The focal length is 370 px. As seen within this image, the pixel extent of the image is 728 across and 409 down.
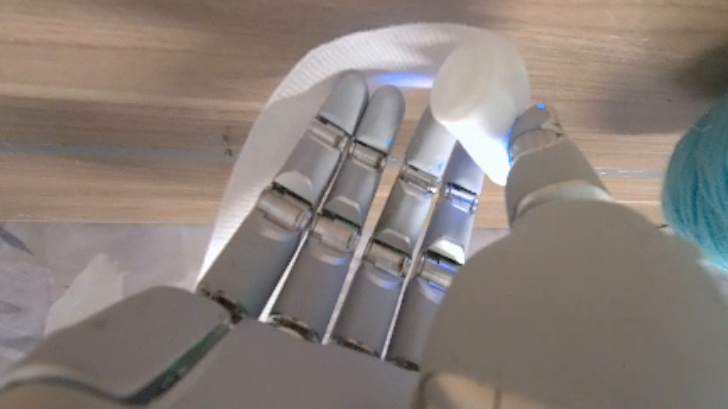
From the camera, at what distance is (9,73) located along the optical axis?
0.636ft

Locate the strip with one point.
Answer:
[318,83]

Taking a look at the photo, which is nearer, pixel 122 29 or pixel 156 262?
pixel 122 29

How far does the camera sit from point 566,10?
15.9 centimetres

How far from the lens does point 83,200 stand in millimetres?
402

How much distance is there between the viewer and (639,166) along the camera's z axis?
0.343m

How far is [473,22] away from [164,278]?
490 millimetres

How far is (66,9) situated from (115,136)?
119 mm

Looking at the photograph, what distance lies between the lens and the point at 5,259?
48.1cm

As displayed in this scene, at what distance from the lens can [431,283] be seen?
0.117 metres

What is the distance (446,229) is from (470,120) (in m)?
0.033

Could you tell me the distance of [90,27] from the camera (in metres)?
0.165

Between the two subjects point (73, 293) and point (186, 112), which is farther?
point (73, 293)

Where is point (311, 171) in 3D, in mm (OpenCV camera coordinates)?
(-16, -9, 118)

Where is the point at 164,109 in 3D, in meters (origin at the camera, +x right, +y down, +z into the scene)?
(-0.114, -0.049, 0.227)

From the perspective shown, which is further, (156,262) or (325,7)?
(156,262)

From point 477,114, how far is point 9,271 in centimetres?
61.1

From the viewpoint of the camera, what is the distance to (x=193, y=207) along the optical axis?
43.9 cm
